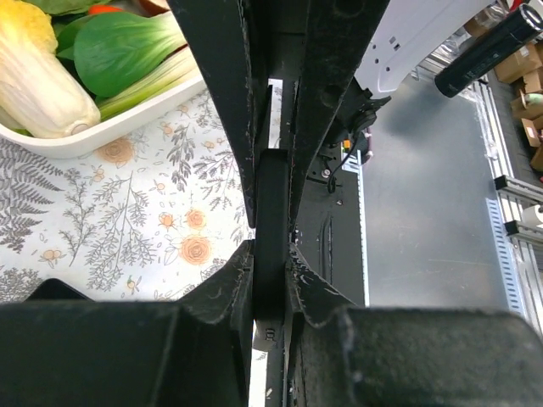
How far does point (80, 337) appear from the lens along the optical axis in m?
0.03

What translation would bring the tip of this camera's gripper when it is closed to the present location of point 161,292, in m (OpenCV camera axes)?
(-0.132, 0.084, 0.248)

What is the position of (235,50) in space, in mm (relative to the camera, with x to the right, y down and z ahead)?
(-12, -49, 103)

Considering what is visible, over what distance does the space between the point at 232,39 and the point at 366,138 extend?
567 mm

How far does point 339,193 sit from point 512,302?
0.42 m

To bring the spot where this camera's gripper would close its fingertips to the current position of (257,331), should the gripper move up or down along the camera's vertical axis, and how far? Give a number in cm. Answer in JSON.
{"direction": "down", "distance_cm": 2.9}

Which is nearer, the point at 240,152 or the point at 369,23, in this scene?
the point at 369,23

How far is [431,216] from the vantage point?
0.63 m

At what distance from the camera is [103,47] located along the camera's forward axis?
380 mm

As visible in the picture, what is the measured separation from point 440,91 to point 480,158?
0.19m

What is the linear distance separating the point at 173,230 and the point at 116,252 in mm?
72

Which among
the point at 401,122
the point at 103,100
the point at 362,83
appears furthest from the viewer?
the point at 401,122

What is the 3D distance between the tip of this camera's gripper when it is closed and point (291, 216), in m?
0.02

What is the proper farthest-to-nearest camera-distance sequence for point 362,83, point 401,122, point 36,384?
1. point 401,122
2. point 362,83
3. point 36,384

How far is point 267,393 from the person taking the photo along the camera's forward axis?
0.41 meters

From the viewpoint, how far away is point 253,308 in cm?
11.5

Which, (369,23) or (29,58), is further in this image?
(29,58)

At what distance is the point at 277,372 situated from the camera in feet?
1.37

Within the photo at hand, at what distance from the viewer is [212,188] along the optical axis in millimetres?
472

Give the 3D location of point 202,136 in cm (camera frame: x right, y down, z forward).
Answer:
(-10.5, -10.6, 49.6)

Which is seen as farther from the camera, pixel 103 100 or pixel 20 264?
pixel 103 100

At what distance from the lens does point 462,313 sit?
0.03 metres

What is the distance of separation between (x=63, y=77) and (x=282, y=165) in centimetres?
33.0

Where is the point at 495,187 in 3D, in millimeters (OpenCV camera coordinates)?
(510, -43, 751)

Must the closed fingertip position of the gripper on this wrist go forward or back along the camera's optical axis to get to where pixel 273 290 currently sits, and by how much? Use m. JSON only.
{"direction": "back", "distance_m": 0.035}

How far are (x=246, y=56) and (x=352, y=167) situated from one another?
510mm

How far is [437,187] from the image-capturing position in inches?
26.33
